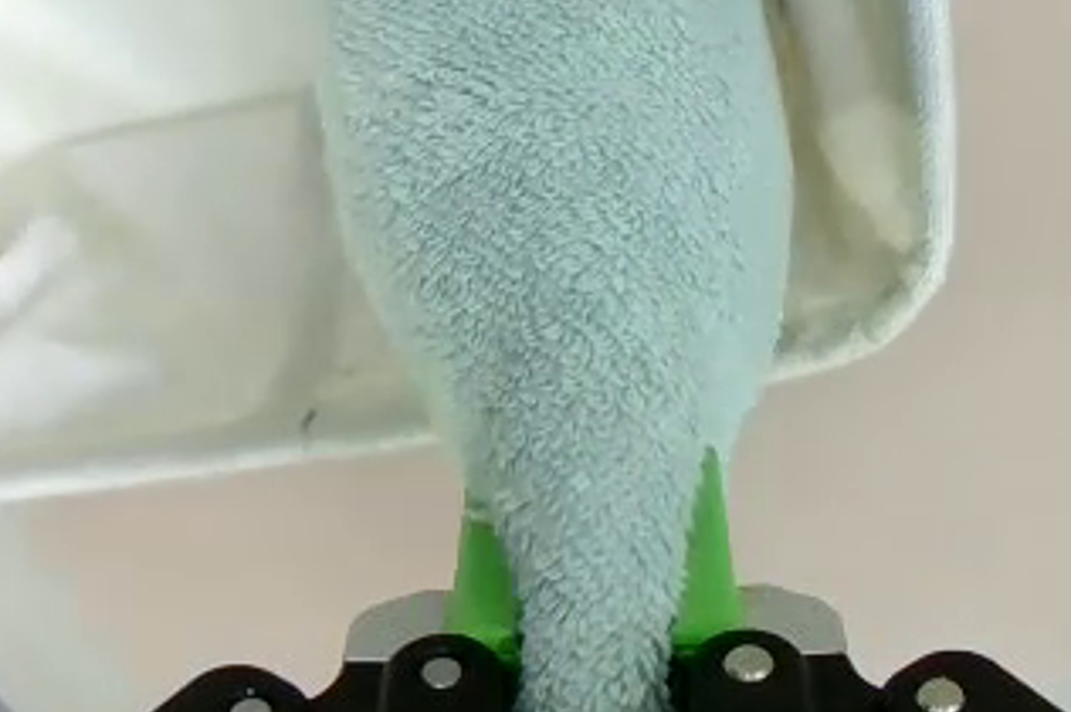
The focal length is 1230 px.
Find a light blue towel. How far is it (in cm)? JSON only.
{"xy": [554, 113], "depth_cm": 14.8}
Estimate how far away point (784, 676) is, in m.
0.110
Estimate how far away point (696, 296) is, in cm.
14.7
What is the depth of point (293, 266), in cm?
29.1
